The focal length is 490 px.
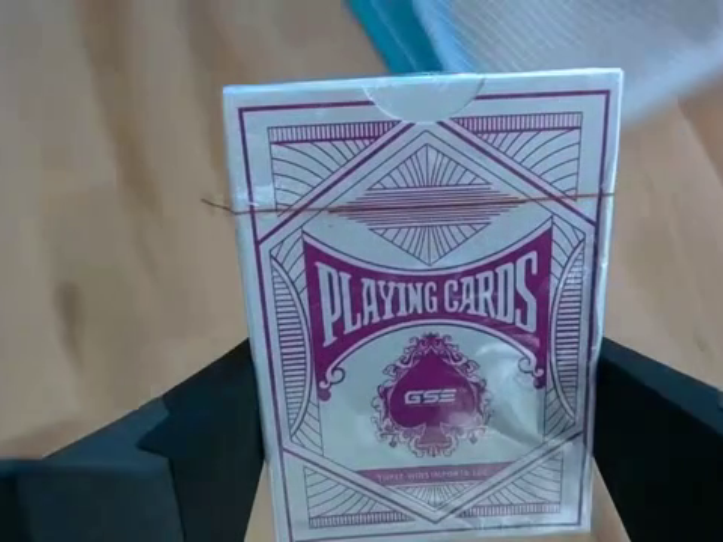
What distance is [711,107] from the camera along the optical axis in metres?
0.17

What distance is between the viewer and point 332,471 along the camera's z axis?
3.42 inches

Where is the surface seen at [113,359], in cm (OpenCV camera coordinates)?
(-10.2, 3.6, 20.4)

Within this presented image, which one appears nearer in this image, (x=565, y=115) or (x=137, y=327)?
(x=565, y=115)

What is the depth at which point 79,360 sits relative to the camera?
208 mm

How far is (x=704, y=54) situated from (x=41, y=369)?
29.1 centimetres

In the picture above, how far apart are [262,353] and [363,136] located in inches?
1.53

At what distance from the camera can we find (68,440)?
7.94 inches

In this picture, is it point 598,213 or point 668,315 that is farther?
point 668,315

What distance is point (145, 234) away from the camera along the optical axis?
0.694ft

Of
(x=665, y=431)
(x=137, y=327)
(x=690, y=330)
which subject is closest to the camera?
(x=665, y=431)

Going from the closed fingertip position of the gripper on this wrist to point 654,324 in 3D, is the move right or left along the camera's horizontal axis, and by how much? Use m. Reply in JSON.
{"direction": "right", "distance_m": 0.087}

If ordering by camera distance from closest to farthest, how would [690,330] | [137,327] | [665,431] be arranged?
[665,431] → [690,330] → [137,327]

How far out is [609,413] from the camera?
0.278 ft

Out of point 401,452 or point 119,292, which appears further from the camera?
point 119,292

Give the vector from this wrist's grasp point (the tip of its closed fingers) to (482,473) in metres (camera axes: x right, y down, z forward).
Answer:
(0.007, 0.018, -0.022)

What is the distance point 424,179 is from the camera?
0.07 m

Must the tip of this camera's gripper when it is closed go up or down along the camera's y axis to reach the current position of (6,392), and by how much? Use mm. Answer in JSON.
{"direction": "down", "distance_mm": 33}

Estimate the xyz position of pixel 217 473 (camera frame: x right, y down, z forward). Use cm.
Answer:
(-2.2, 3.1, 7.4)

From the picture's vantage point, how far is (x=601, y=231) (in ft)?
0.25

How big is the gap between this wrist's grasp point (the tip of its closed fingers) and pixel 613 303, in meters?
0.10

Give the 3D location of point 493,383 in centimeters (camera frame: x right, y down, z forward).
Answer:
(2.3, 1.9, 8.3)

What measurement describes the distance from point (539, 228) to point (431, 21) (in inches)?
6.01

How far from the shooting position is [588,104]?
0.07m

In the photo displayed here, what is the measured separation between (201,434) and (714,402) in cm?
7.4

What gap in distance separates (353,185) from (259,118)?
17 mm
